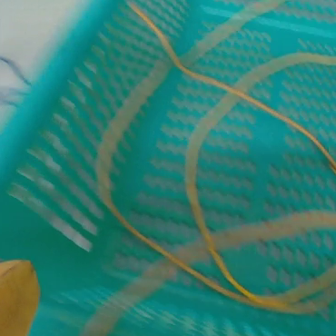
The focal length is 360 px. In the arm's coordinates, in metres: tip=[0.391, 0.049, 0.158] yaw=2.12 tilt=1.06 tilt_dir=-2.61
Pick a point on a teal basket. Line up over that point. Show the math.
Teal basket: pixel (40, 166)
Spot straight below the gripper: (207, 328)
Gap right in the image ≈ -0.087 m
Gap up in the image ≈ 0.072 m
Image right, in the arm's axes = (cos(yaw), sin(yaw)) = (cos(2.12), sin(2.12)) = (-0.522, 0.853)
Image up, in the arm's axes = (-sin(yaw), cos(yaw)) = (-0.853, -0.522)
Move = gap right × image right + gap up × image up = -0.087 × (-0.522, 0.853) + 0.072 × (-0.853, -0.522) = (-0.016, -0.112) m
Target = tip + move = (0.391, 0.049) + (-0.016, -0.112) = (0.375, -0.063) m
Distance to move = √((-0.016)² + (-0.112)²) = 0.113 m
Lined up before the move (within 0.02 m)? 0.113 ≥ 0.02, so no
